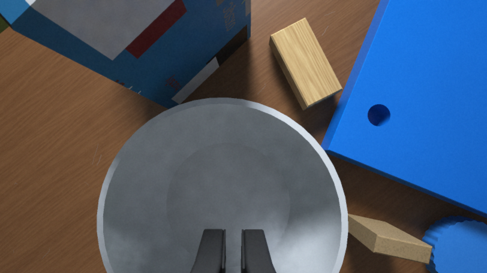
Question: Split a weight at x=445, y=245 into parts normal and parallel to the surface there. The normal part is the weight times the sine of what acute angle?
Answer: 90°

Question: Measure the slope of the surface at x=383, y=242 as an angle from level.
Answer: 0°

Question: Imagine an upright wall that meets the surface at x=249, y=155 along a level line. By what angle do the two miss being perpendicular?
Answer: 0°

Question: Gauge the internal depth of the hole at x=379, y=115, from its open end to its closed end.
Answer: 0.015 metres

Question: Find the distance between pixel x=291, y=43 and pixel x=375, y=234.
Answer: 0.136 metres

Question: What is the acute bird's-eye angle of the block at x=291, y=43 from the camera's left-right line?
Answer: 63°

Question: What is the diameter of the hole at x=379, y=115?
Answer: 0.015 metres

